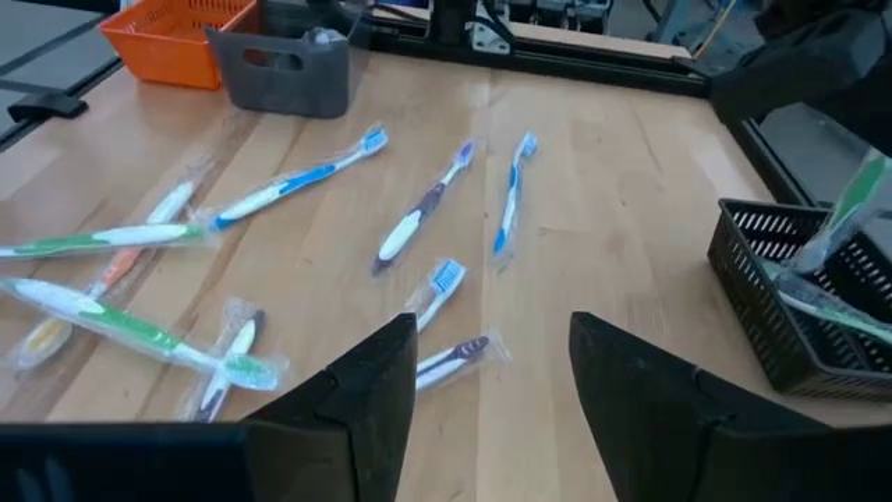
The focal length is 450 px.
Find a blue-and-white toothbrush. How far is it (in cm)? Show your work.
Position in the image: (286, 186)
Opposite edges: (210, 227), (386, 134)
Span in the image = sqrt((386 - 210)^2 + (227 - 134)^2) = 199 px
True span ≈ 18.2 cm
Depth = focal length * true span / span in the image = 450 * 18.2 / 199 = 41.2 cm
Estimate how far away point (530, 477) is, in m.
0.25
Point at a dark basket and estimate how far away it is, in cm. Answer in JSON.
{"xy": [841, 353], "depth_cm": 31.4}
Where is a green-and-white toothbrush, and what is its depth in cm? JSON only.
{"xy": [252, 374], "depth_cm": 24.7}
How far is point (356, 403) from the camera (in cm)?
6.3
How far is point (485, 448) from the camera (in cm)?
25.5
